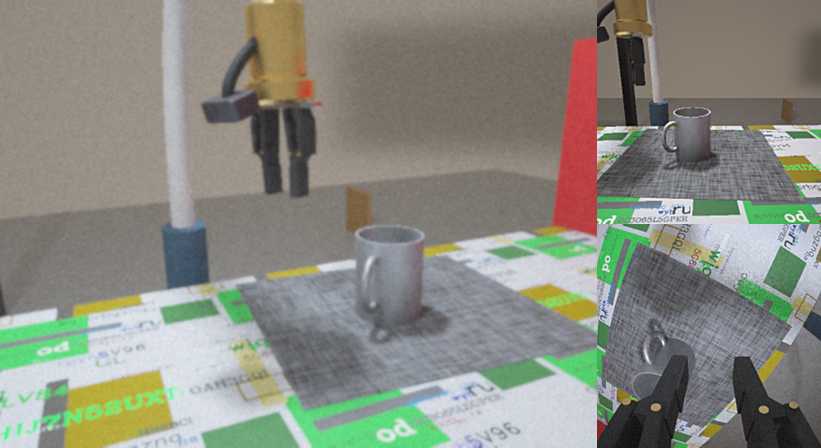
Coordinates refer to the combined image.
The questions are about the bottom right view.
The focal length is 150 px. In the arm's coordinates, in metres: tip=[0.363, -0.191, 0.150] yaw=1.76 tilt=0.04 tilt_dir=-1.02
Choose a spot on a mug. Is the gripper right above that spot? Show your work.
Mug: pixel (659, 363)
Spot straight below the gripper: (716, 309)
Gap right in the picture: about -0.078 m
Gap up in the picture: about -0.059 m
Picture right, in the arm's axes = (cos(yaw), sin(yaw)) = (cos(1.76), sin(1.76)) = (-0.188, 0.982)
Picture up, in the arm's axes = (-sin(yaw), cos(yaw)) = (-0.982, -0.188)
Move = gap right * picture right + gap up * picture up = -0.078 * (-0.188, 0.982) + (-0.059) * (-0.982, -0.188) = (0.073, -0.066) m
New position = tip + move = (0.363, -0.191) + (0.073, -0.066) = (0.436, -0.257) m
Length of the move = sqrt(0.073^2 + (-0.066)^2) = 0.098 m
Lined up (within 0.02 m)? 0.098 >= 0.02, so no
